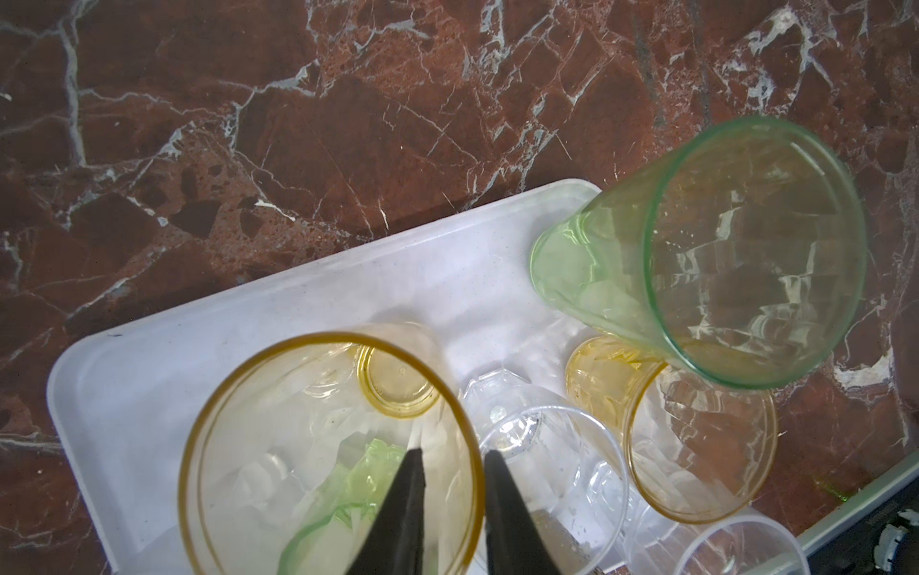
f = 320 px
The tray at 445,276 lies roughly one hundred forty-eight millimetres from the fingertips.
